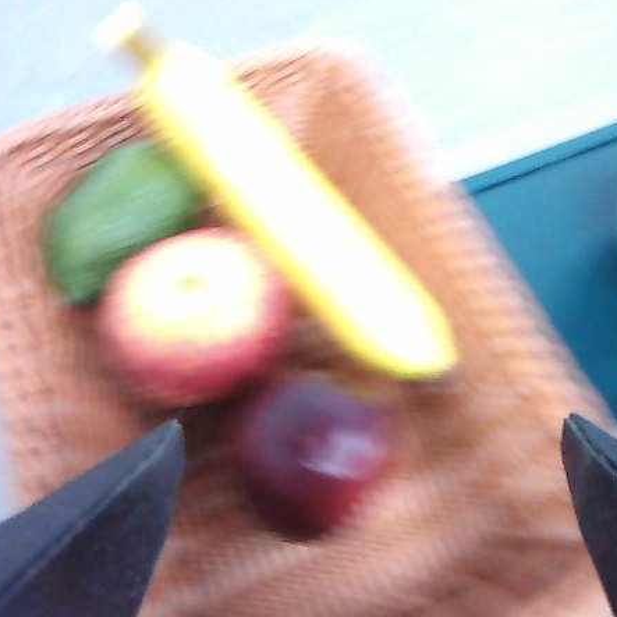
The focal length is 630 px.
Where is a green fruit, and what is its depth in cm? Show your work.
Location: (121, 215)
Edge pixels: (47, 267), (179, 166)
Apparent size = √((179 − 47)² + (267 − 166)²) = 166 px
Physical size ≈ 7.2 cm
Distance from the camera = focal length × physical size / apparent size = 630 × 7.2 / 166 = 27.3 cm
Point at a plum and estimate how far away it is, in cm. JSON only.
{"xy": [315, 450], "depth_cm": 22.1}
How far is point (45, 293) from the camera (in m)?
0.273
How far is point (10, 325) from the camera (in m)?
0.249
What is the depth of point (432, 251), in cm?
28.5
